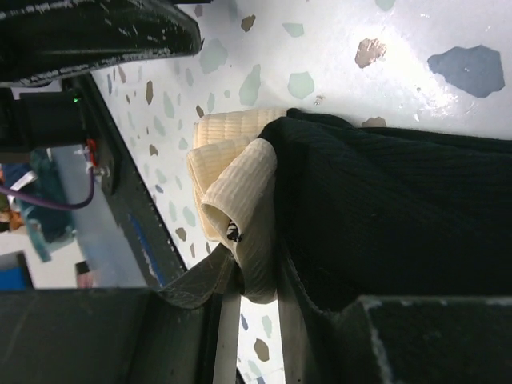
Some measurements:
Operator: The black fabric at pixel 388,211, left or right of the fingertips, and how much?
A) left by 3.8 centimetres
B) right by 3.8 centimetres
Robot: B) right by 3.8 centimetres
